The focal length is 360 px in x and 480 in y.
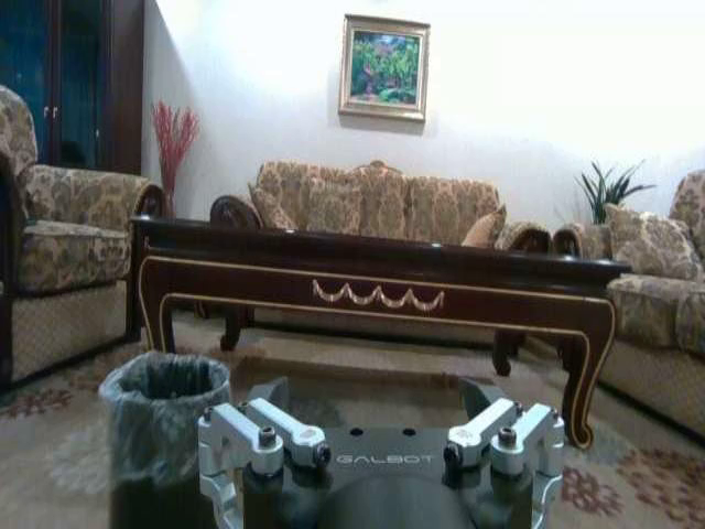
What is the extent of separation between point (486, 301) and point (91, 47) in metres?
3.399

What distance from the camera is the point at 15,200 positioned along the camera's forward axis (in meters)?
1.132

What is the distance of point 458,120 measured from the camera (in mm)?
3206

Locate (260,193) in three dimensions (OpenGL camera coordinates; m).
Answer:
(-0.685, 0.409, -2.534)

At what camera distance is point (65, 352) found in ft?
4.694

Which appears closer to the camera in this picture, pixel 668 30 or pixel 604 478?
pixel 604 478

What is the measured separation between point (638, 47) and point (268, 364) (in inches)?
145.66

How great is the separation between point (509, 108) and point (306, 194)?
1.902 meters

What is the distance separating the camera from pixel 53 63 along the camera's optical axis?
2.791 meters

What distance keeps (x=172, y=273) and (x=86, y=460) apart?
47.0 cm

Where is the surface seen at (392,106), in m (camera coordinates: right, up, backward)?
(0.319, 1.098, -3.192)

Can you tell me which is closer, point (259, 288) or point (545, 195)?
point (259, 288)

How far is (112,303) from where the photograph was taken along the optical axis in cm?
168.8

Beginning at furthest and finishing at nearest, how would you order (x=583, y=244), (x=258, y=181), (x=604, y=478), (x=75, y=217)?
(x=258, y=181)
(x=583, y=244)
(x=75, y=217)
(x=604, y=478)

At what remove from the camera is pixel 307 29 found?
317.4 cm

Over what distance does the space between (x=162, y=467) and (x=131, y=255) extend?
137.5cm

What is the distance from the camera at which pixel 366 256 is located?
3.981ft

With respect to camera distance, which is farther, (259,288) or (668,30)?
(668,30)

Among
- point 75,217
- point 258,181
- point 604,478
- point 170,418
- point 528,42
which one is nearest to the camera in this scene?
point 170,418

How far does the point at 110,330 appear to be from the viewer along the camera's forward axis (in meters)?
1.690

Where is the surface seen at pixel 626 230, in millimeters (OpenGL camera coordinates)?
(1457, 159, -1924)

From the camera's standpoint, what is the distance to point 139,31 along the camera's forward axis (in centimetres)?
308.8

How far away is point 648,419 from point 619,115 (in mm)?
2500
